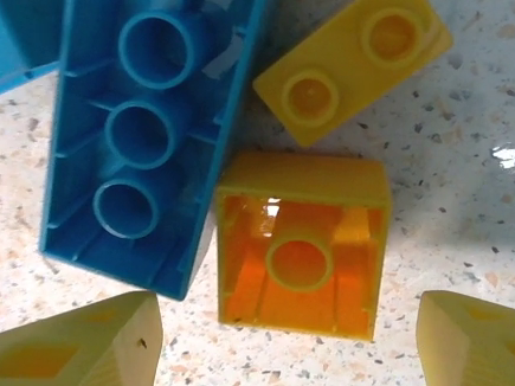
Operator: I want to touch the yellow lego at (388,33). How should I move, in my own frame?
Robot: Right 0.6 inches / up 2.2 inches / forward 0.3 inches
Operator: Looking at the gripper, is the blue brick at (130,53) off to its left or its right?
Robot: Left
Operator: For the blue brick at (130,53), give the up-or-down offset from the gripper's boresight in the wrist image.
Robot: Up 2.0 inches
